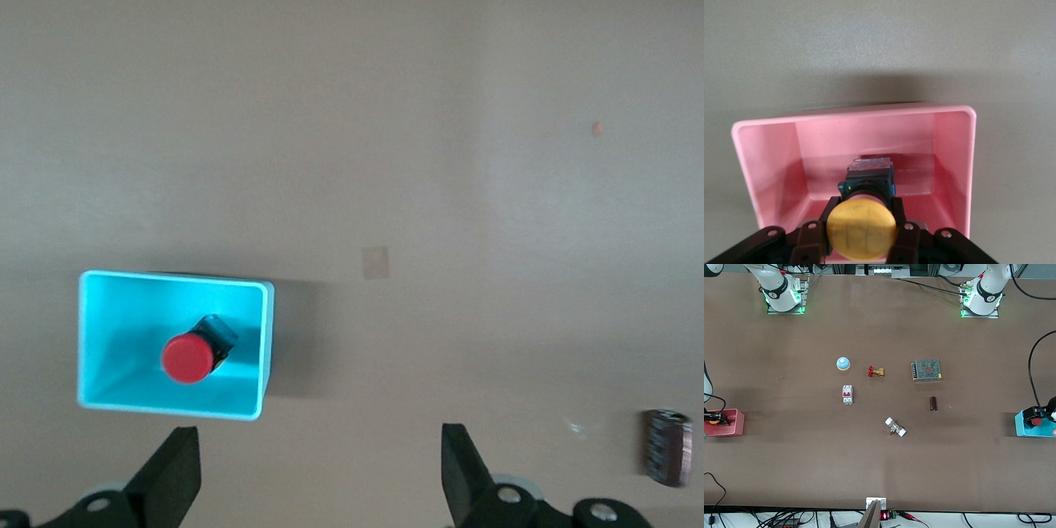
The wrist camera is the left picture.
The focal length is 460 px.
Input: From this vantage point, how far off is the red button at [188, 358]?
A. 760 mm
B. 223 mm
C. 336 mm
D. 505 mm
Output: C
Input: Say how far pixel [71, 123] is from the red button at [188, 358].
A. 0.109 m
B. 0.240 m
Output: B
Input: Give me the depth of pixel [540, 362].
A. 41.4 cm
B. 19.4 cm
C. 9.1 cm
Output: A
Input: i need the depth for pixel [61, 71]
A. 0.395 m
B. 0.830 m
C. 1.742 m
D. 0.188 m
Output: A
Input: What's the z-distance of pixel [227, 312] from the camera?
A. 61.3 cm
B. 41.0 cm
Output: B
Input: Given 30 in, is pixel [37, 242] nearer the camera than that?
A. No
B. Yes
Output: B
